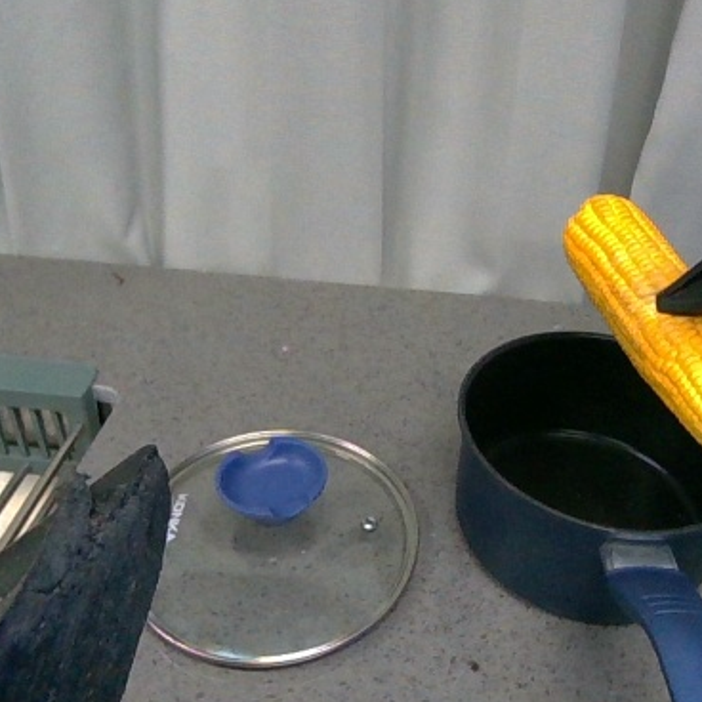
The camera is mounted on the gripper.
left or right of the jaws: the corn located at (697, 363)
Right.
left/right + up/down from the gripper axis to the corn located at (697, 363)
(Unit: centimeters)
Right by 11.0 cm / down by 10.1 cm.
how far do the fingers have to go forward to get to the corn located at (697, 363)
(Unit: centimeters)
Roughly 19.0 cm.
